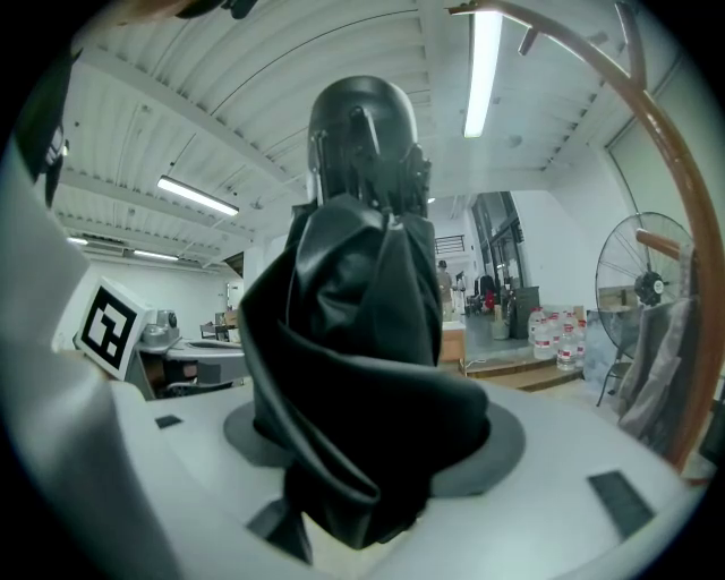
- Is the surface at x=214, y=235 at less than 1.3 m from the camera? Return a boolean.
- false
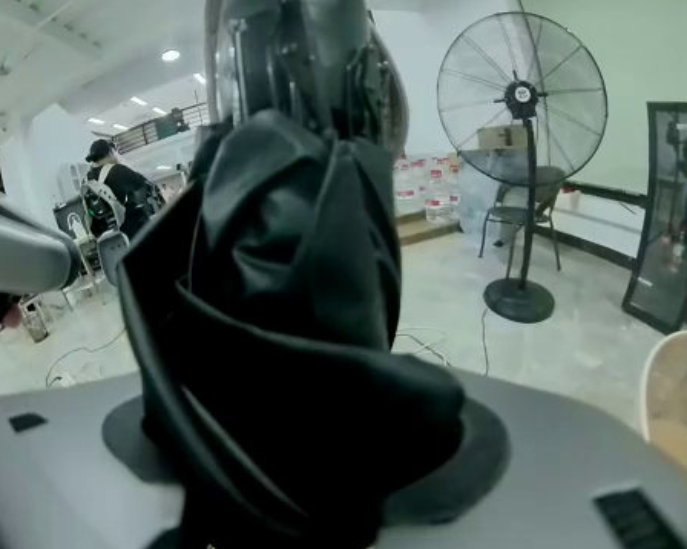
- Is the surface at x=134, y=180 at less than 0.9 m from the camera? Return a boolean.
- false
